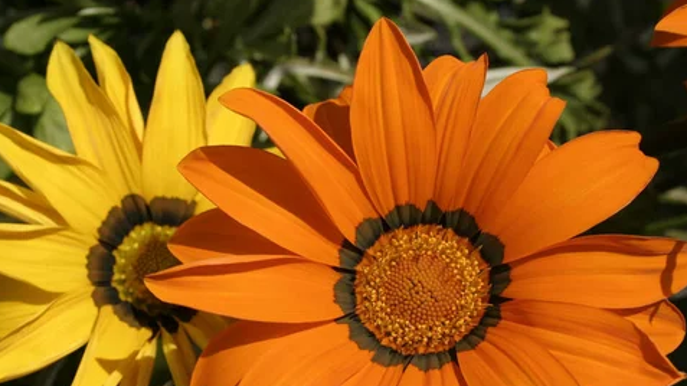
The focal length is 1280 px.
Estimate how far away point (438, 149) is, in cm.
19.4
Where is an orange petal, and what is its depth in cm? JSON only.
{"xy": [608, 271], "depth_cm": 18.6}
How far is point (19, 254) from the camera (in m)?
0.200
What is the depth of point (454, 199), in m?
0.201
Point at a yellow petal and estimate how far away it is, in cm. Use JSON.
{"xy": [10, 251], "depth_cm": 19.9}
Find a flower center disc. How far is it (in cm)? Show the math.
Position in the image: (421, 288)
Endpoints: (356, 307), (487, 270)
Apparent size = sqrt((487 - 356)**2 + (307 - 270)**2) = 136 px
Actual size ~ 2.2 cm
Depth = focal length * actual size / apparent size = 1280 * 2.2 / 136 = 20.7 cm
